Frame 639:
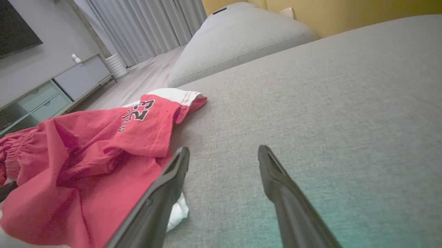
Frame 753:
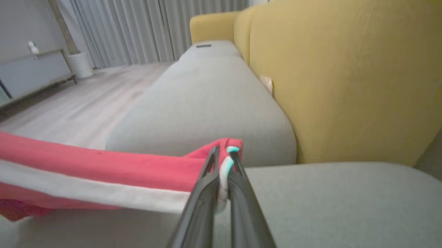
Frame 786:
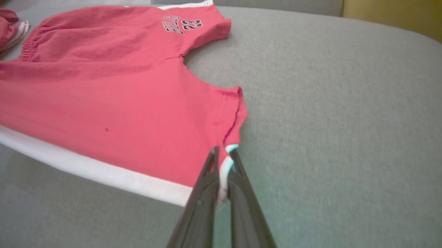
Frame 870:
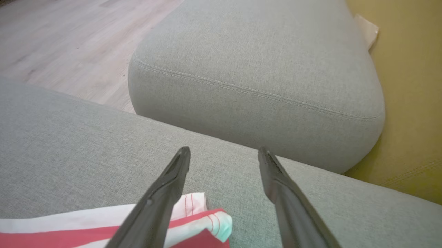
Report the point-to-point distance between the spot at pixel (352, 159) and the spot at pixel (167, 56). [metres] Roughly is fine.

around 0.44 m

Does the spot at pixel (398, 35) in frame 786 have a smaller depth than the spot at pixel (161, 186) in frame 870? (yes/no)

no

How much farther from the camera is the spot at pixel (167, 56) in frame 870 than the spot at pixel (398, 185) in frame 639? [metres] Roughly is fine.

0.23 m

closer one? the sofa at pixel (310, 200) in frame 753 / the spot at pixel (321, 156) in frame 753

the sofa at pixel (310, 200) in frame 753

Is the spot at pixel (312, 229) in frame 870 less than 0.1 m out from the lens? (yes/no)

yes

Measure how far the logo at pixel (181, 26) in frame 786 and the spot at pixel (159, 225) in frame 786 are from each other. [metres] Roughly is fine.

around 0.28 m

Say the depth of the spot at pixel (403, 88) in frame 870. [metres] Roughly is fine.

around 0.34 m

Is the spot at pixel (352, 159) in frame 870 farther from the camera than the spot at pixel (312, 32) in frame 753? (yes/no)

no

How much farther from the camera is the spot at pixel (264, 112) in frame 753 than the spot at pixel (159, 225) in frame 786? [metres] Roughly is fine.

0.35 m

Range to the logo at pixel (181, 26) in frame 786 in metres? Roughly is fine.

around 0.27 m

